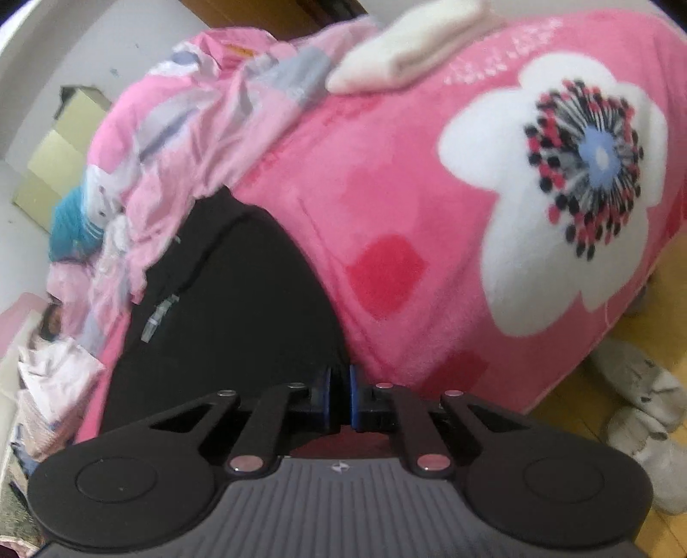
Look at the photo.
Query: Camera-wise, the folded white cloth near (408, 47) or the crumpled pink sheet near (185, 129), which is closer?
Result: the folded white cloth
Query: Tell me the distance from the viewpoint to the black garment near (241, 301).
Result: approximately 27.6cm
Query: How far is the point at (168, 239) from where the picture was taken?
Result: approximately 64.0cm
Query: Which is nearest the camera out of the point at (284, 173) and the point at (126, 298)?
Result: the point at (284, 173)
